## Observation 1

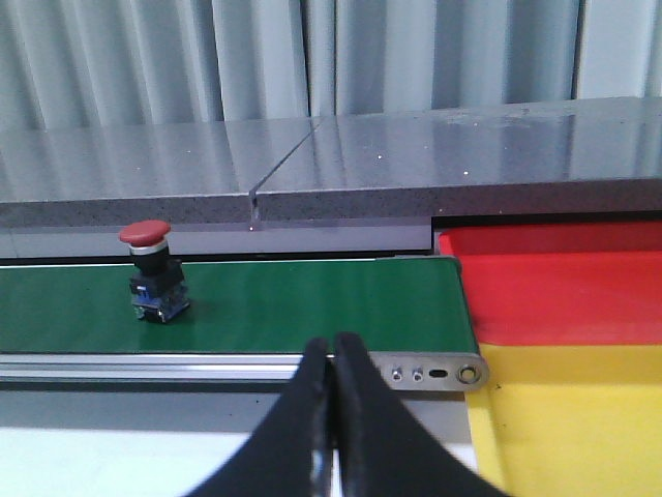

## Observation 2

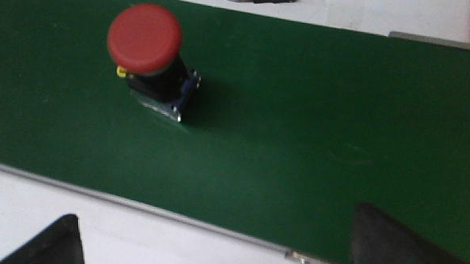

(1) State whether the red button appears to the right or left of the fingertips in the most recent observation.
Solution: Left.
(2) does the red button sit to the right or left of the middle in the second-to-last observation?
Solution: Left.
